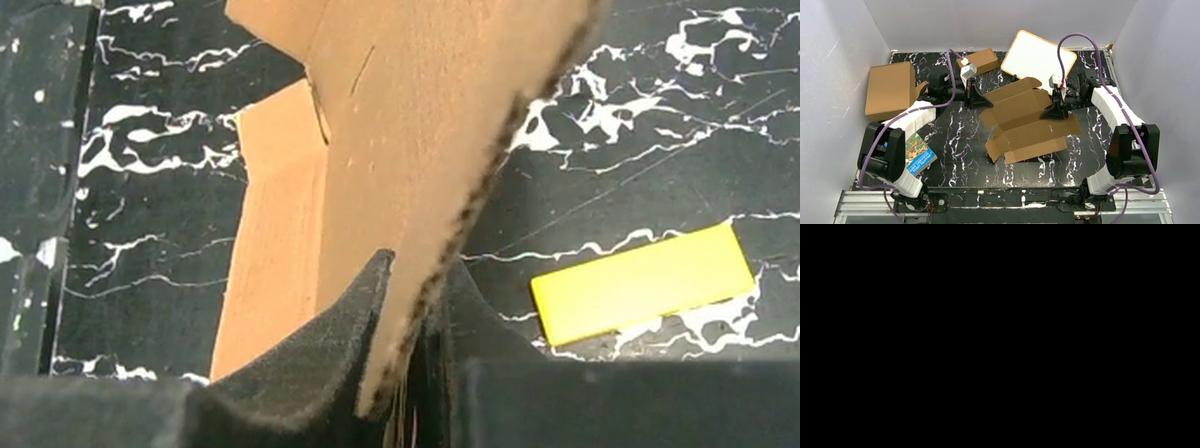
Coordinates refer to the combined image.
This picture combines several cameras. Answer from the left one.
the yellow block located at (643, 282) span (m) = 0.088
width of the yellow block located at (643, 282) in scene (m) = 0.030
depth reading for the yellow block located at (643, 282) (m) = 0.283
